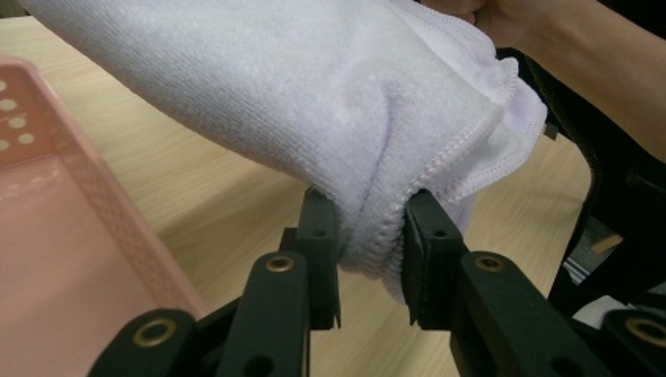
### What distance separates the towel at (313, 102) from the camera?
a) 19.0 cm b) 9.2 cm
b)

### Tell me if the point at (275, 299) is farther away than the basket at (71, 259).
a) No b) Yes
a)

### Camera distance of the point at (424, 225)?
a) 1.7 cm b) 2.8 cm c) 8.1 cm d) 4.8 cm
c)

